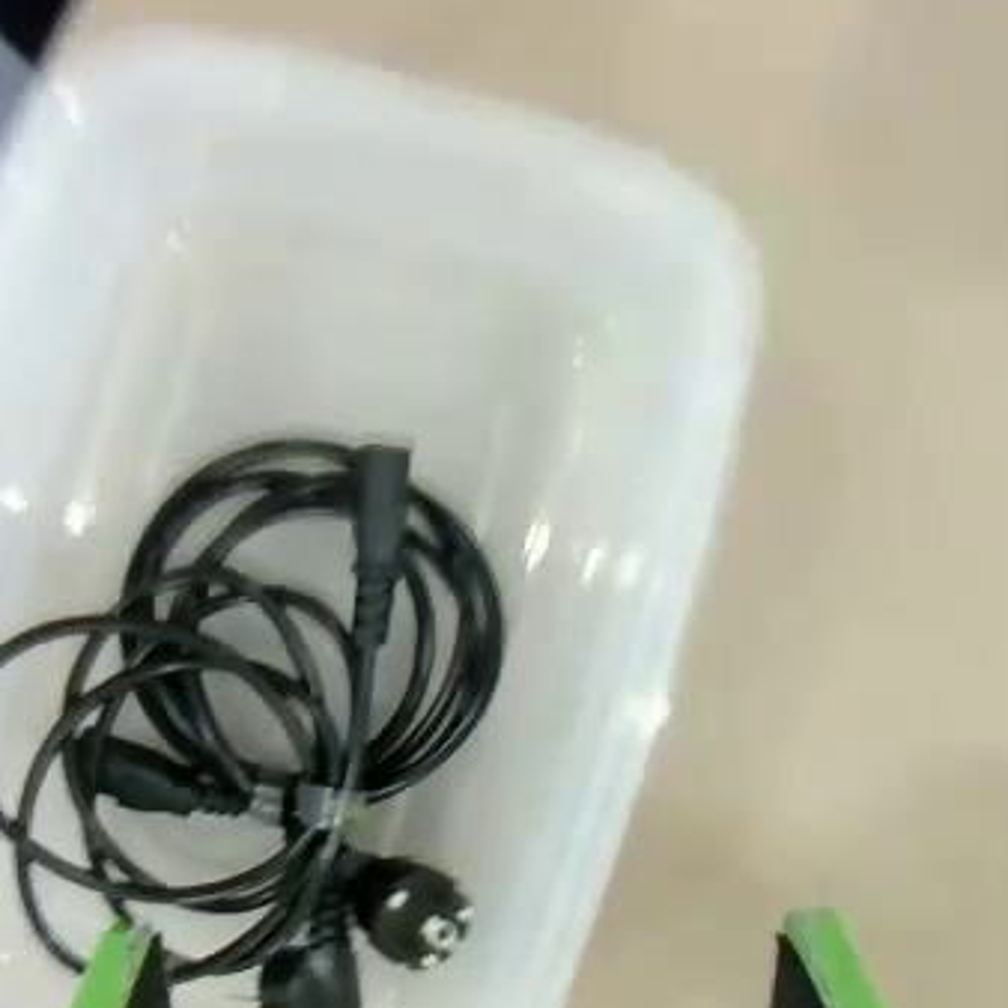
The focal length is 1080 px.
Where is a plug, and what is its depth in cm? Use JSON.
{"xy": [407, 905], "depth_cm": 35.7}
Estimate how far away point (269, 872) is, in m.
0.35
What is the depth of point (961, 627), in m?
0.43
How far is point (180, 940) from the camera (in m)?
0.40
